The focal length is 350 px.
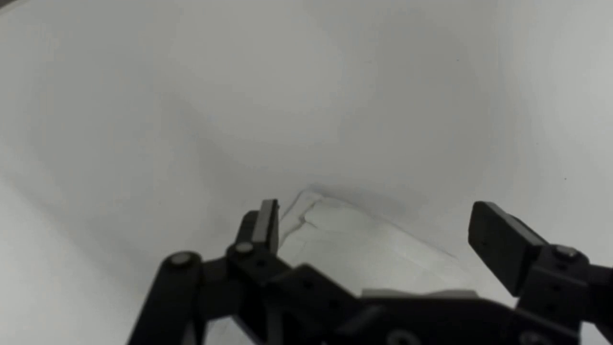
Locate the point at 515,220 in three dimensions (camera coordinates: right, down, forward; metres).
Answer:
(0.081, 0.018, 0.138)

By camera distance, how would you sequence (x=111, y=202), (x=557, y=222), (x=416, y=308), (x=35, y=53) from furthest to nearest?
(x=557, y=222) > (x=111, y=202) > (x=35, y=53) > (x=416, y=308)

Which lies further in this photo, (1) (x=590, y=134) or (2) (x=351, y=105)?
(1) (x=590, y=134)

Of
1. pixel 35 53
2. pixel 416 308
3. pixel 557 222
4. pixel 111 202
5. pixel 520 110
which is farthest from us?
pixel 557 222

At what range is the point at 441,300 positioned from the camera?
0.097 meters

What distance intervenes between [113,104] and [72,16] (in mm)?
43

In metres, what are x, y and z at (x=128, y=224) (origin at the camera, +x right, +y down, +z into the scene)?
(-0.103, 0.029, 0.202)

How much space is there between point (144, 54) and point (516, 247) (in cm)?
18.6

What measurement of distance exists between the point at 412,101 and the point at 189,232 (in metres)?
0.152

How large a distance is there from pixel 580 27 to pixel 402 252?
170 mm

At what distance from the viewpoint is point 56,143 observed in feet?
0.595

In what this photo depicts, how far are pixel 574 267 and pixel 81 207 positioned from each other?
0.739 feet

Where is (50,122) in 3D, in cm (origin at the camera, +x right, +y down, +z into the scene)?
(-13.0, -2.6, 17.8)

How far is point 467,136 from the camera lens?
21.7cm

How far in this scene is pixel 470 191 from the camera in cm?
23.1

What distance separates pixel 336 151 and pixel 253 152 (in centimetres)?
4.9

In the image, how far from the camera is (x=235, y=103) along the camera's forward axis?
0.190 metres

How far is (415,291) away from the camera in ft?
0.821

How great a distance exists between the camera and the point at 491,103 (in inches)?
8.36

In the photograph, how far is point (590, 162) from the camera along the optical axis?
23.7cm

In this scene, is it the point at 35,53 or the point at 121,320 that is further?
the point at 121,320

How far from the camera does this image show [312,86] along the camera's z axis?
0.632 ft
